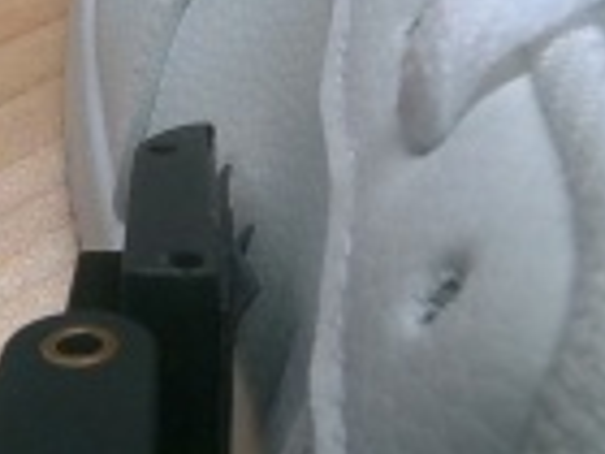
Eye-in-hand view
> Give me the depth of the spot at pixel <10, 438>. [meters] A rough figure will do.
The distance between the lens and the spot at pixel <10, 438> is 0.06 meters.
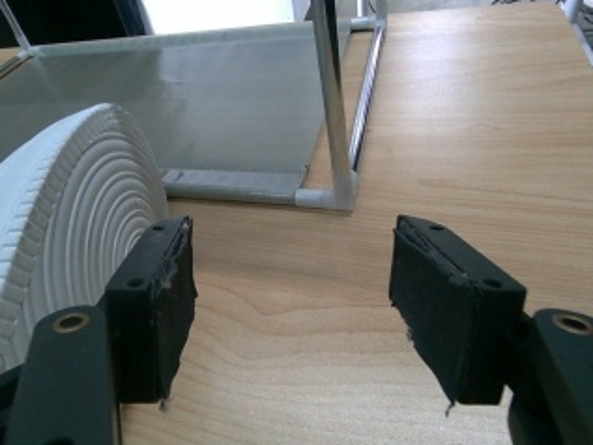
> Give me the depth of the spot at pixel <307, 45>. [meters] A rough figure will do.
The distance between the lens and the spot at pixel <307, 45> is 0.41 meters.
